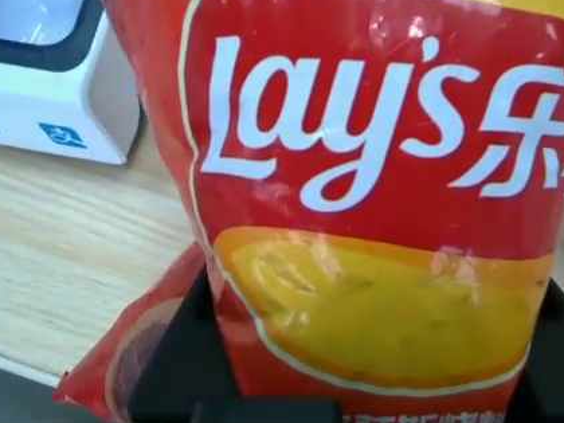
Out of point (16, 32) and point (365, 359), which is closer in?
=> point (365, 359)
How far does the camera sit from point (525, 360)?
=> 7.1 cm
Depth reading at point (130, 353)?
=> 10.9 cm
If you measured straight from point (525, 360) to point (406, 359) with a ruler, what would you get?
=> 2.4 cm
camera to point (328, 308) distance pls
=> 6.2 cm
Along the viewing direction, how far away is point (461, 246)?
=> 5.8 cm
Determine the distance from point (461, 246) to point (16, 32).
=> 21.7 cm
